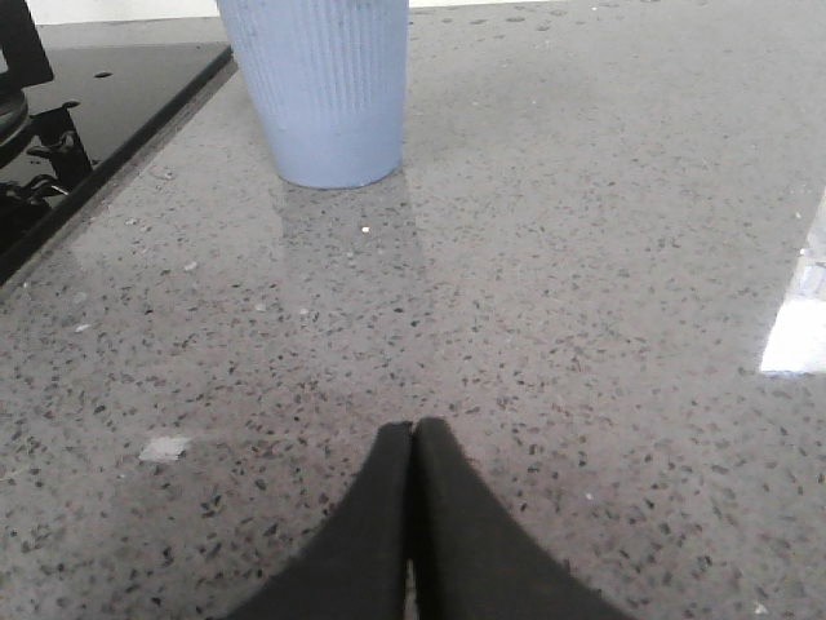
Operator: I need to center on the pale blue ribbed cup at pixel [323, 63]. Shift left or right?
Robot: Left.
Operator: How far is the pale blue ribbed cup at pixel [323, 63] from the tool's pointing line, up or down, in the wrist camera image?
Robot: I'd say 69 millimetres up.
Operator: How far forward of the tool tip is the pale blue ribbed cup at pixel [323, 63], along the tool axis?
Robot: Still 147 millimetres.
